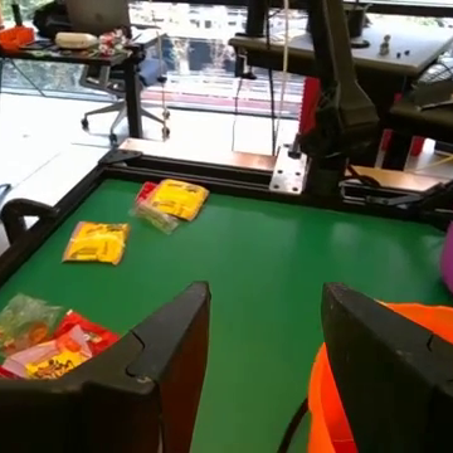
[request] If the candy packet seen at (18, 327) and the yellow packet seen at (96, 244) were swept rightward together in the camera's view, which of the candy packet seen at (18, 327) or the yellow packet seen at (96, 244) would be at the back, liable to be bumped from behind?
[reply] the candy packet
[request] To avoid crossing, the arm entering from the image's right edge should take which object, the candy packet seen at (18, 327) or the yellow packet seen at (96, 244)?
[reply] the yellow packet
